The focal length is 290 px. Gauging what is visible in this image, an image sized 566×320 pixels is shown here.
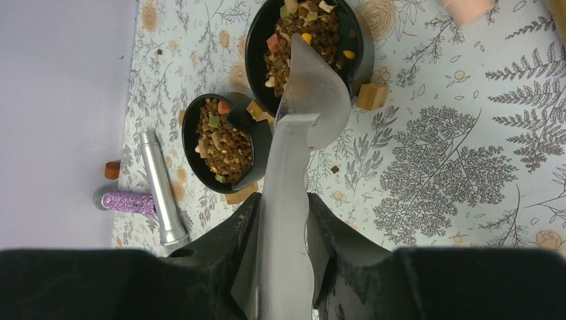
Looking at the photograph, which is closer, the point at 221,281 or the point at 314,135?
the point at 221,281

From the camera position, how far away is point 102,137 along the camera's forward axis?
1.894 ft

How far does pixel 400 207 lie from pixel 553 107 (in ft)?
0.495

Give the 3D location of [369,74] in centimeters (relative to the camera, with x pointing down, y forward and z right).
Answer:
(-8.1, 26.3, 7.6)

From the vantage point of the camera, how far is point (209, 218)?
502mm

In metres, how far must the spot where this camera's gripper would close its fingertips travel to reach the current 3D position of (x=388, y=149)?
0.186

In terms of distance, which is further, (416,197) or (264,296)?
(416,197)

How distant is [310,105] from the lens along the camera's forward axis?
0.556ft

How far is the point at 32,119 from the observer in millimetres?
457

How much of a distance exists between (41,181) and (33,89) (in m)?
0.192

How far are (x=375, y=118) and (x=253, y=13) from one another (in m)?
0.192

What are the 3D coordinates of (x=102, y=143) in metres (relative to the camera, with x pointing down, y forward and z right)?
(-0.042, 0.586, -0.375)

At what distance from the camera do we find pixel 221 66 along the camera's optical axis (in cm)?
39.2

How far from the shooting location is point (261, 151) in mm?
340

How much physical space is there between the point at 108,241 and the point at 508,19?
0.931m

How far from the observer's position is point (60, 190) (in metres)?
0.575

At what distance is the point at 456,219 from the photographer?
0.920 feet

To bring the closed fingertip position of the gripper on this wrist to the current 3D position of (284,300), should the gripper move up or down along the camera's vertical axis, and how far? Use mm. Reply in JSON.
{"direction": "down", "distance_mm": 35}

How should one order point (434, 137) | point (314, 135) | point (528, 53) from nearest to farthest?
1. point (314, 135)
2. point (528, 53)
3. point (434, 137)

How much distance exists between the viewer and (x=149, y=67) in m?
0.481

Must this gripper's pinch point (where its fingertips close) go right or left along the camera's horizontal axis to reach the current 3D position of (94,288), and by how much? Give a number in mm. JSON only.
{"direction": "left", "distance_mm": 20}

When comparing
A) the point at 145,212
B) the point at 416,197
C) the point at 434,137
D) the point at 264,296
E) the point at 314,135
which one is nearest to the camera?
the point at 264,296

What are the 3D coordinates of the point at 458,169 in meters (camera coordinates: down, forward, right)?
(0.006, 0.268, 0.161)

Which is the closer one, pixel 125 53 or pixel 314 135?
pixel 314 135

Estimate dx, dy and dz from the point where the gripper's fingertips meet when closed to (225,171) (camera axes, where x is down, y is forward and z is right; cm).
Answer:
(-0.8, 23.1, -7.9)

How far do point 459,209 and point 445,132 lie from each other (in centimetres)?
7.6

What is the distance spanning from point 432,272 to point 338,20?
273 mm
